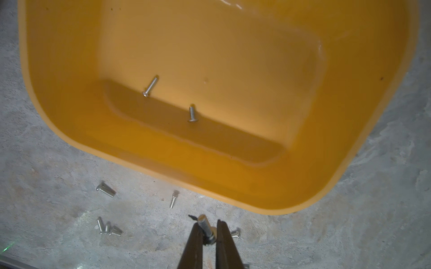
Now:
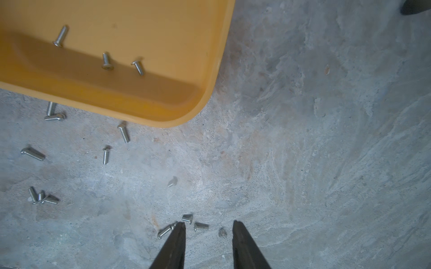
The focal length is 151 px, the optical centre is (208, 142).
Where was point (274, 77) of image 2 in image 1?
[375, 143]
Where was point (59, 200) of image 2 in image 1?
[122, 232]
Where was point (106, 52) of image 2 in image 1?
[193, 105]
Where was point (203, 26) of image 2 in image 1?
[303, 84]
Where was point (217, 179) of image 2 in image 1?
[283, 236]
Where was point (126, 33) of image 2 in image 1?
[215, 86]
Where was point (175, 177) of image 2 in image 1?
[238, 229]
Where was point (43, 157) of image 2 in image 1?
[114, 194]
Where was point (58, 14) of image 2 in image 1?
[150, 64]
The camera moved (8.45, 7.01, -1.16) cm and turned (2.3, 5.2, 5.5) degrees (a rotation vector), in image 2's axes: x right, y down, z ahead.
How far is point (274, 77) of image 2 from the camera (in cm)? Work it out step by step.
In image 1: (375, 143)
Lens distortion: small
Corrected for the turn = (375, 143) rotated by (-2.3, -5.2, -5.5) degrees = (347, 135)
Parallax in x = 347 - 274 = 73 px
Pixels from centre = 347 - 208 = 139 px
Depth = (focal length * move right - pixels from centre * move ahead) / parallax = (151 * 8.45 - 139 * (-1.16)) / 73 = (1275.95 - (-161.24)) / 73 = 1437.19 / 73 = 19.7 cm
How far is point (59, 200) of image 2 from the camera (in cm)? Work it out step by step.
In image 1: (122, 232)
Lens distortion: small, but non-square pixels can throw off triangulation
Estimated depth: about 22.6 cm
